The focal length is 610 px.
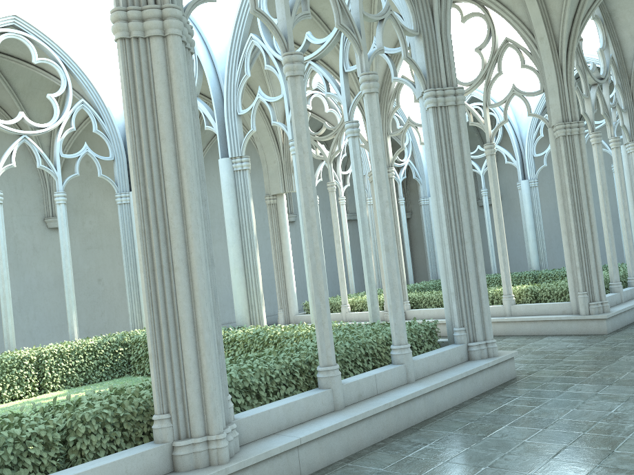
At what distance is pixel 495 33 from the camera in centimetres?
1290

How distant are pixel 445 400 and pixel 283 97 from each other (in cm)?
600

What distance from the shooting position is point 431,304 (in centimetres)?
1481

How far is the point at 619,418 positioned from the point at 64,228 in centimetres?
1113

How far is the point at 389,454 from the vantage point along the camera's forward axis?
5688mm

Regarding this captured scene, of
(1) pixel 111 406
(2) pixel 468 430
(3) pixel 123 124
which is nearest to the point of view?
(1) pixel 111 406

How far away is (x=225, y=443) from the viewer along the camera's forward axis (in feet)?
15.8

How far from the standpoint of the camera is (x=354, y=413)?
5.94 m

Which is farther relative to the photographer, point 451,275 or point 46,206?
point 46,206

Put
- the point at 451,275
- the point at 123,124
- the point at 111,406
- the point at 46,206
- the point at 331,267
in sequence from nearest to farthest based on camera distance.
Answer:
the point at 111,406 → the point at 451,275 → the point at 123,124 → the point at 46,206 → the point at 331,267

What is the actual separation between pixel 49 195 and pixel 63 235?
15.2 feet

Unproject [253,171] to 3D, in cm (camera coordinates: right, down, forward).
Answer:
(-237, -247, 2281)

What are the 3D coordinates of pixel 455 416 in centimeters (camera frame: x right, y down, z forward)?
(154, 199, 672)

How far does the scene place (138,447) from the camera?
4.71m

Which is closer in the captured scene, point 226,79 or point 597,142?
point 226,79

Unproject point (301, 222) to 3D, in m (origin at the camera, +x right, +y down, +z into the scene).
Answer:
(-0.26, -0.26, 10.47)

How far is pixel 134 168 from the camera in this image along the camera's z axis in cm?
491

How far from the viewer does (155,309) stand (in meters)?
4.86

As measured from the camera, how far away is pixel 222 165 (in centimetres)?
1147

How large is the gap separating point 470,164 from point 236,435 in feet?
16.5

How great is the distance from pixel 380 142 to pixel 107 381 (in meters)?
7.99

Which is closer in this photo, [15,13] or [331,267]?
[15,13]

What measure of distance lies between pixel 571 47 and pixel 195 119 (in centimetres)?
925
